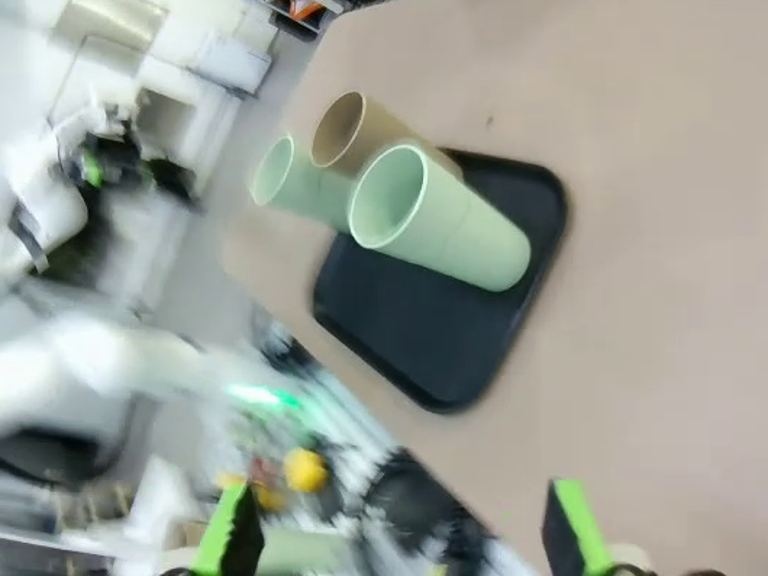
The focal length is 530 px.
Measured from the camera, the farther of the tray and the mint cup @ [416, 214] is the tray.
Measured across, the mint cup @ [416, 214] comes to 0.076 m.
